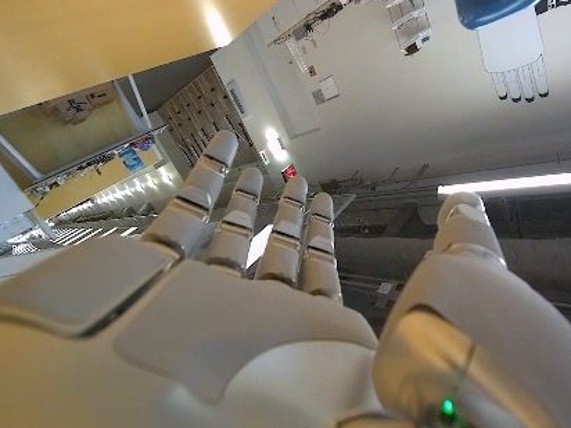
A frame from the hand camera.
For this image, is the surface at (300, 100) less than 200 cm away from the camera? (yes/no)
No.
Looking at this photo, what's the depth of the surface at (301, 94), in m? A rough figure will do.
4.58
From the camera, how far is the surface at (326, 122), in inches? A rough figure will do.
179
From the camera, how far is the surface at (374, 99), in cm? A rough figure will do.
393
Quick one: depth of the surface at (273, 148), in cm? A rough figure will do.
528
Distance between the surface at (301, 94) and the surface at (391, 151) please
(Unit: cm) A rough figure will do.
156
